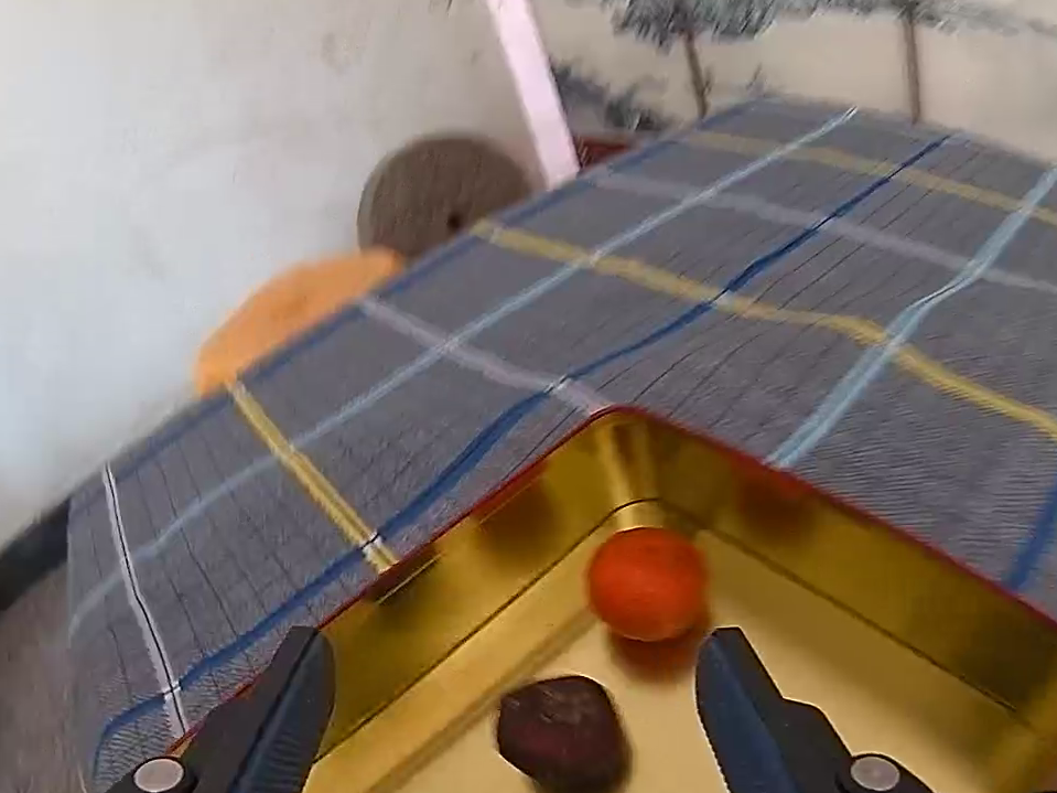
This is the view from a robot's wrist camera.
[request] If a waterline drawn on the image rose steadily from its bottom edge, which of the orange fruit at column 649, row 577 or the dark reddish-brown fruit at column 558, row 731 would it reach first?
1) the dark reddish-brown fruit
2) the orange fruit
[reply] 1
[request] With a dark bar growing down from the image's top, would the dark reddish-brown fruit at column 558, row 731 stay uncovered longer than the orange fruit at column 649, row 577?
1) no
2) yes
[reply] 2
